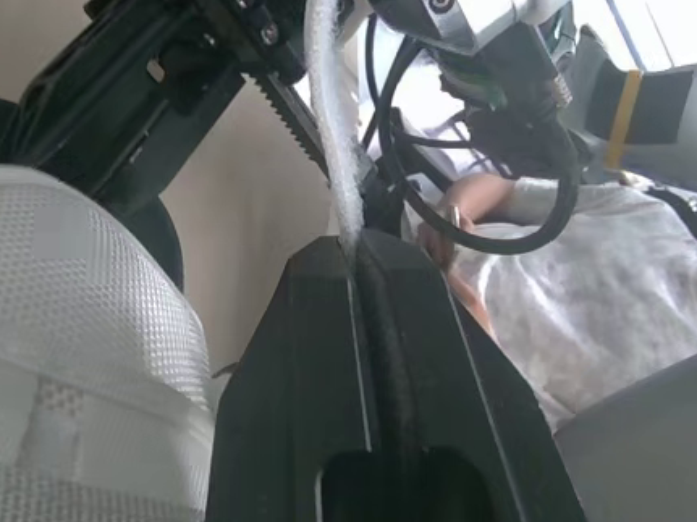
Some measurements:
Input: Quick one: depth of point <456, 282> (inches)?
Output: 34.0 in
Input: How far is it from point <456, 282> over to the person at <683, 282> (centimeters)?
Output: 35.7 cm
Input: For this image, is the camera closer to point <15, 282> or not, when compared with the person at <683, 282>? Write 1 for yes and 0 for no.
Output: 1
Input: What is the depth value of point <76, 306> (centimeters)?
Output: 8.9 cm
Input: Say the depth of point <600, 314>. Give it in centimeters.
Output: 92.8 cm
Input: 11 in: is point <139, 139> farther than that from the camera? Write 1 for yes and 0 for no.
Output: 0
